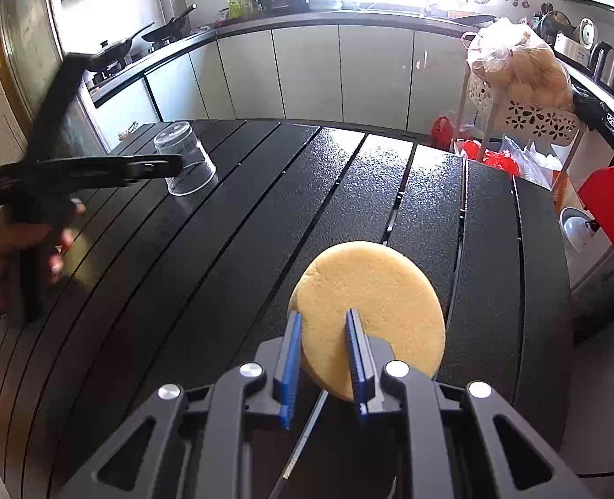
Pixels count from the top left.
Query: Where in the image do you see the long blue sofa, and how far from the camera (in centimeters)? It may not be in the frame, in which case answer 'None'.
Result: None
Query: Nearer to camera: point (527, 403), or point (293, 212)?
Result: point (527, 403)
Query: Camera-to-black desk near (245, 237) range? It may not be in the frame, in which case answer 'None'.
Result: I'd estimate 22.5 centimeters.
Query: How far into the scene is point (488, 362), counting from the camera?
Result: 13.6 centimeters, roughly.
Query: Is there a round yellow sponge in this image? (yes/no)
Result: Yes
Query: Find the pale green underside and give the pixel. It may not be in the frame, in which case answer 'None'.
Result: None
